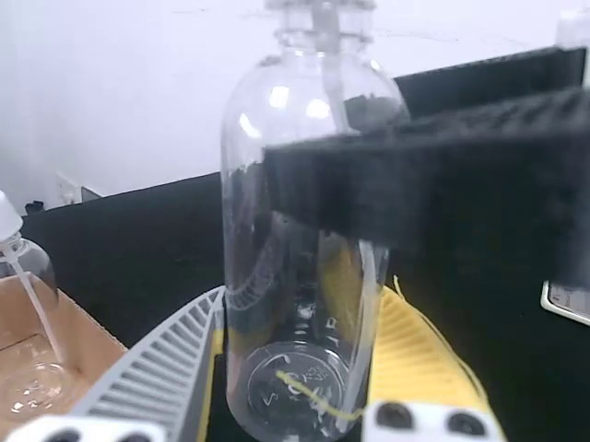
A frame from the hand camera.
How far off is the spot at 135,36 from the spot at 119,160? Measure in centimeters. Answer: 37.7 cm.
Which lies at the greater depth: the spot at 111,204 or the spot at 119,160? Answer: The spot at 119,160.
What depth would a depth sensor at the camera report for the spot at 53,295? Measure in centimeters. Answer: 19.7 cm.
